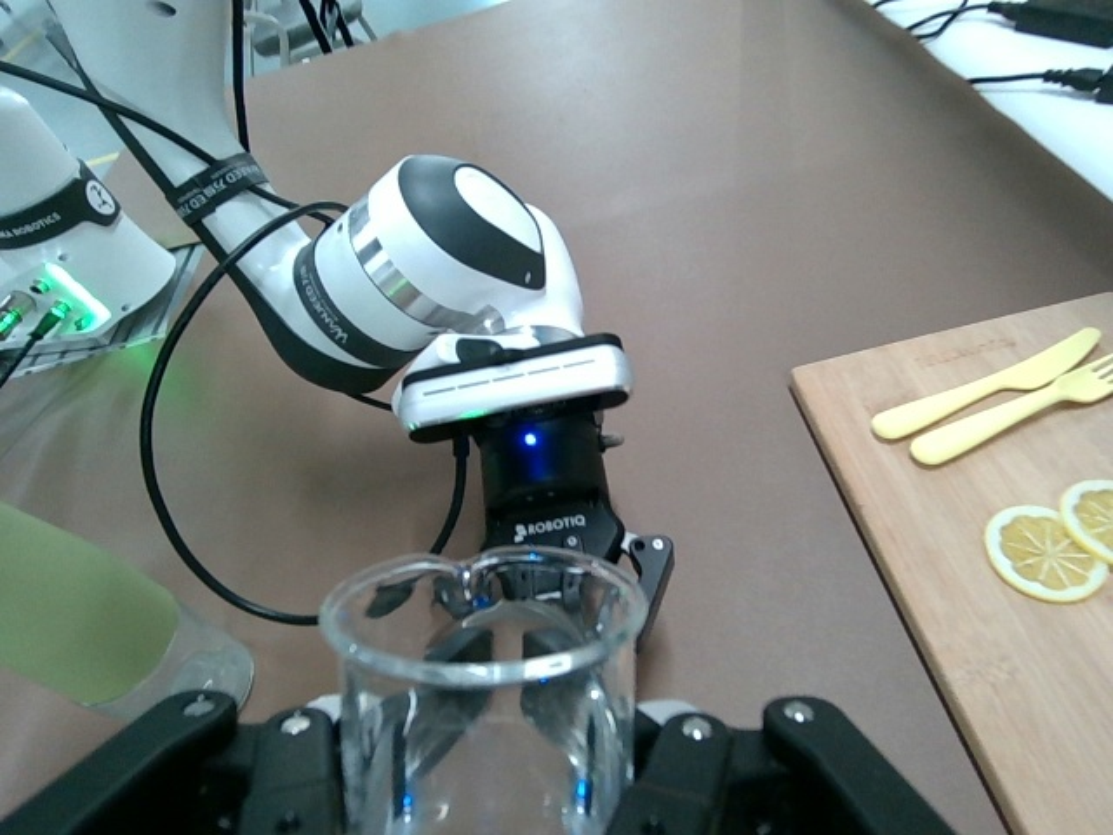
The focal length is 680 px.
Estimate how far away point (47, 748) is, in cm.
45.4
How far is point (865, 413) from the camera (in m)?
0.464
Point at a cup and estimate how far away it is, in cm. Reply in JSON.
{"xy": [449, 635], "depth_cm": 15.0}
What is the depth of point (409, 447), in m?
0.563
